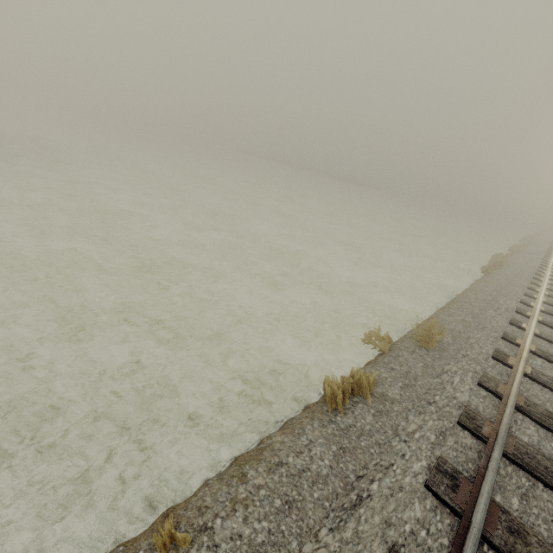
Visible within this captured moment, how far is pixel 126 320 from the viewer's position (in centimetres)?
650

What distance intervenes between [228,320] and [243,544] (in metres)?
5.11

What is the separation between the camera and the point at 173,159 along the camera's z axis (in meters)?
31.9

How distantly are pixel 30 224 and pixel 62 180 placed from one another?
6.61m

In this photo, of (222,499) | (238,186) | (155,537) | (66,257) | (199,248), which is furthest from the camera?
(238,186)

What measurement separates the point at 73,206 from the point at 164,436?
11.7 metres

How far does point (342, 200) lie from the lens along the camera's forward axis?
111 feet

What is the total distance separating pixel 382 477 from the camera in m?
3.24

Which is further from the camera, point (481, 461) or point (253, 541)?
point (481, 461)

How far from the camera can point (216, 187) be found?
893 inches

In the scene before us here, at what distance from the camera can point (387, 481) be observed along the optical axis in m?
3.19

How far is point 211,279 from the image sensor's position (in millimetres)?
9180

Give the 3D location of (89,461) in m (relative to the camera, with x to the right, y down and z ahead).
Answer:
(-2.58, 2.56, 3.81)

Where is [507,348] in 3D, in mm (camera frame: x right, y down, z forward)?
(5548, 1732, 6637)

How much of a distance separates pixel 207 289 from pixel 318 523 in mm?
6624

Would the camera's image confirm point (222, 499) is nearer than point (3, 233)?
Yes

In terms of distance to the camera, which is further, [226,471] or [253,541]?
[226,471]

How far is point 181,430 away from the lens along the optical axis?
14.7 ft

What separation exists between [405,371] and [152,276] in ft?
23.9

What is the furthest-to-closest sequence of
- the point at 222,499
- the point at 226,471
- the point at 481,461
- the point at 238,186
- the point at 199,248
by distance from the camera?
the point at 238,186, the point at 199,248, the point at 481,461, the point at 226,471, the point at 222,499

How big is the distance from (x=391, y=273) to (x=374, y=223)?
1247 centimetres
